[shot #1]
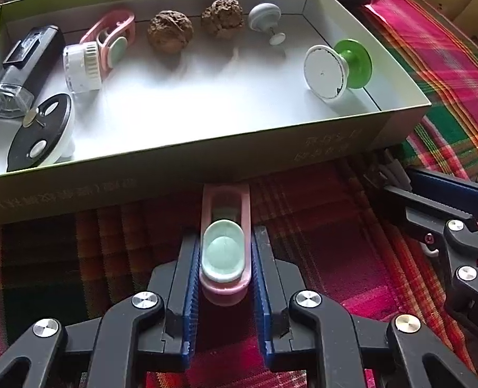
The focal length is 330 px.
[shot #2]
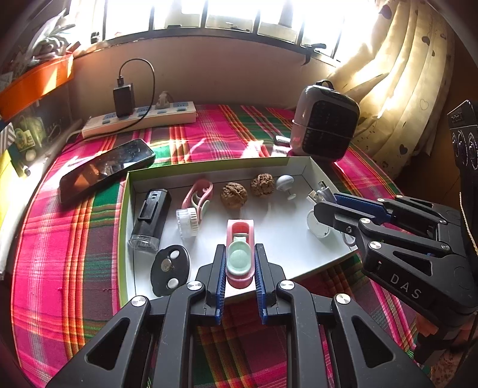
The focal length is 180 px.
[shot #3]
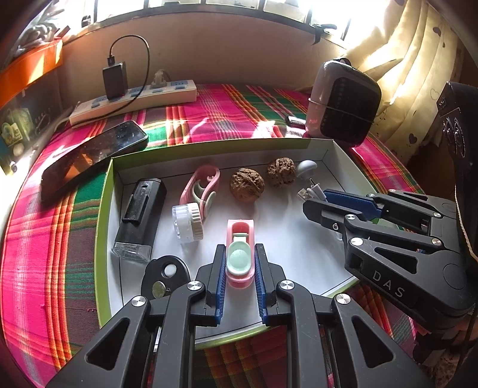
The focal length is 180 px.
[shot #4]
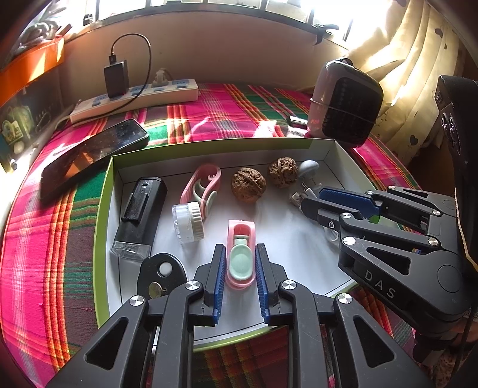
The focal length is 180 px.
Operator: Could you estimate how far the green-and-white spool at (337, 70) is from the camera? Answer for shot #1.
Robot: From where the picture was taken, the green-and-white spool at (337, 70) is about 16.7 centimetres away.
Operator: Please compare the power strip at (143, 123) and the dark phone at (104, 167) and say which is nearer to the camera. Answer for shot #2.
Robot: Looking at the power strip at (143, 123) and the dark phone at (104, 167), what sits nearer the lens is the dark phone.
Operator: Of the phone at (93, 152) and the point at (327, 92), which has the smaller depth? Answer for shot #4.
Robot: Between the phone at (93, 152) and the point at (327, 92), the one closer to the camera is the phone at (93, 152).
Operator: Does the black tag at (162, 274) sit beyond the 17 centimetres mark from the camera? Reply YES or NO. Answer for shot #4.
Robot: NO
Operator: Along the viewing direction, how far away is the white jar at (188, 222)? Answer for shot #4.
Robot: Looking through the camera, the white jar at (188, 222) is about 11.2 centimetres away.
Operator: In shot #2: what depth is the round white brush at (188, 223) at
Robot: The camera's distance to the round white brush at (188, 223) comes out to 15.7 centimetres.
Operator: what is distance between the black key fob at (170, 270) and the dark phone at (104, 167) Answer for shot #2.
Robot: Straight-line distance, the black key fob at (170, 270) to the dark phone at (104, 167): 18.9 centimetres.
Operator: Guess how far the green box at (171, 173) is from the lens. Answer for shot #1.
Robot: The distance between the lens and the green box at (171, 173) is 12.4 centimetres.
